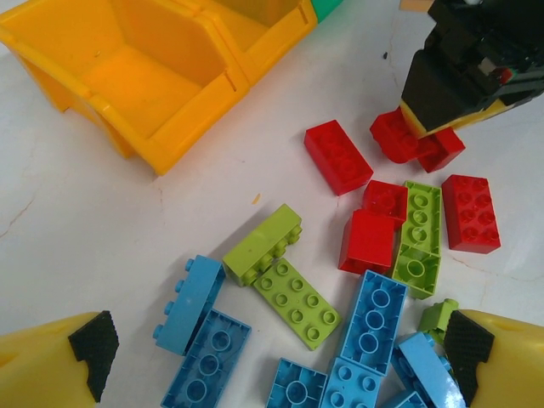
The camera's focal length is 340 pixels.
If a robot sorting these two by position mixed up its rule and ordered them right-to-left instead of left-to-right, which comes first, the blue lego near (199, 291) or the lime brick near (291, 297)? the lime brick
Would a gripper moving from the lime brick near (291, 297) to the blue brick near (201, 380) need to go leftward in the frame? yes
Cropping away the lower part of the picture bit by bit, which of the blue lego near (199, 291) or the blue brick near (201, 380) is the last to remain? the blue lego
